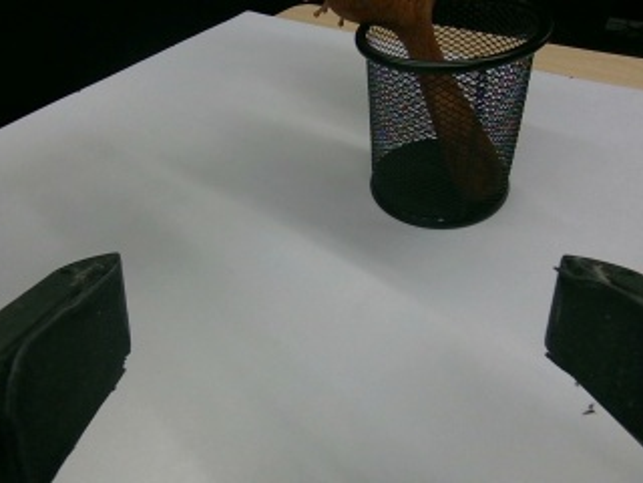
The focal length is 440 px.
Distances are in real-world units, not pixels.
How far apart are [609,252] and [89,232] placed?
12.12 inches

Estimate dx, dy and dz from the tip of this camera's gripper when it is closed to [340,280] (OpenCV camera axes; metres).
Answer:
(0.007, 0.014, 0.121)

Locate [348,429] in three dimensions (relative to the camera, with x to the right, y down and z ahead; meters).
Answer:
(0.011, 0.077, 0.180)

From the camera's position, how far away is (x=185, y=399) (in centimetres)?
19.6

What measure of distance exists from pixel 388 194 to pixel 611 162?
14.1 centimetres

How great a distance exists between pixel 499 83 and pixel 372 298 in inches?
4.54

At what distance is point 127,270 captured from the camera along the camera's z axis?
0.26 meters

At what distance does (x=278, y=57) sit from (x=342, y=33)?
0.08m

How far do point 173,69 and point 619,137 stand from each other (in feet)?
1.33

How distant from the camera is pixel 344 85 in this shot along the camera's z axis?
0.39m

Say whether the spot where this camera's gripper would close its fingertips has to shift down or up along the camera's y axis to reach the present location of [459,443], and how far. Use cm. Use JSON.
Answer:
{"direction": "down", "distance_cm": 7.2}

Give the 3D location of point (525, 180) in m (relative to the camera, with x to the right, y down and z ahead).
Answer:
(0.124, -0.037, 0.274)

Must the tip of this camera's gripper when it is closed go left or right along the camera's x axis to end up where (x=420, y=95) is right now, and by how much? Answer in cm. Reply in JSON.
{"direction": "right", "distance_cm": 4.2}

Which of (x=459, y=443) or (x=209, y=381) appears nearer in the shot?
(x=459, y=443)

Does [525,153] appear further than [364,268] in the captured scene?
Yes

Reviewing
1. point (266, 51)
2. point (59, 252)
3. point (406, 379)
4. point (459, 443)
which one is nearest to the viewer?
point (459, 443)

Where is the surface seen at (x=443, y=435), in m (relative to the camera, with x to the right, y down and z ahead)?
(0.048, 0.077, 0.175)

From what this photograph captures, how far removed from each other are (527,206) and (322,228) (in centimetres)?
11.9

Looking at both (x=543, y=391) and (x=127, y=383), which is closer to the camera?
(x=543, y=391)

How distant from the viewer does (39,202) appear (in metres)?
0.32

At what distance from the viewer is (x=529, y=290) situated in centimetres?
21.8

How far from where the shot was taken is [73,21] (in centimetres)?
68.3

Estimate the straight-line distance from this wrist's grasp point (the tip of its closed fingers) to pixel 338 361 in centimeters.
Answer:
10.2

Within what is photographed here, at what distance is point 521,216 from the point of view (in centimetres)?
25.3

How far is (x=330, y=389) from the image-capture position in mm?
192

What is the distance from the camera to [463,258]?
23.6 cm

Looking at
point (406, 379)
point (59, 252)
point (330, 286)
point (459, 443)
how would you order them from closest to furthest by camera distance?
point (459, 443), point (406, 379), point (330, 286), point (59, 252)
